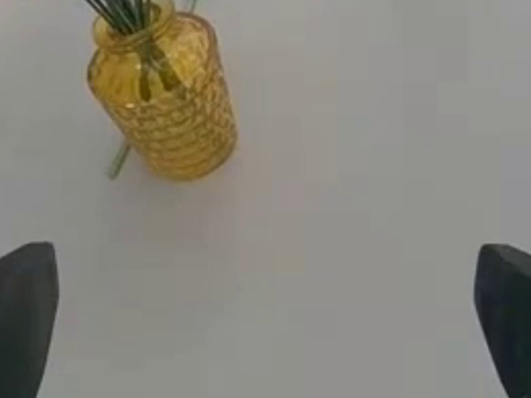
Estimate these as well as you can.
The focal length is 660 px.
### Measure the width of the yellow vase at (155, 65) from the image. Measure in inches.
2.6

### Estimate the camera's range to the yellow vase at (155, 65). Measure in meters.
0.336

